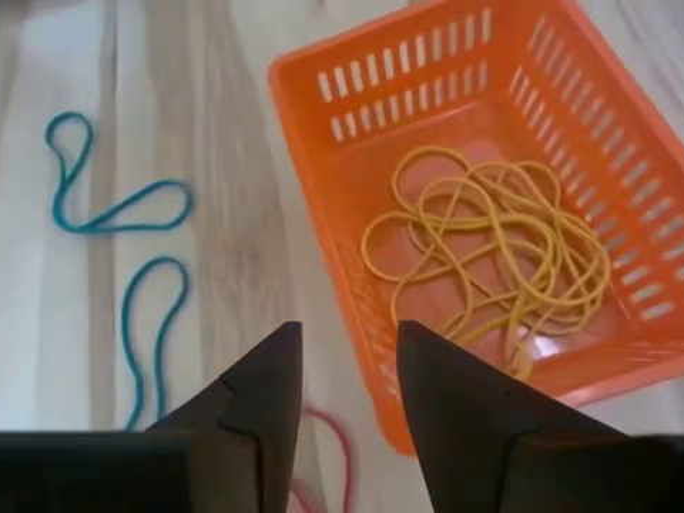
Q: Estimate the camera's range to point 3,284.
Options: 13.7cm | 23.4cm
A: 23.4cm
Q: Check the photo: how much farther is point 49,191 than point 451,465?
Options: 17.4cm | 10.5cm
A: 17.4cm
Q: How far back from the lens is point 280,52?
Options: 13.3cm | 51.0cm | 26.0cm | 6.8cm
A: 26.0cm
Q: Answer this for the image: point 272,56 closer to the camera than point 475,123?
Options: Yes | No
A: No
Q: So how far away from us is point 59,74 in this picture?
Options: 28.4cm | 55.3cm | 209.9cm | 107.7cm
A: 28.4cm
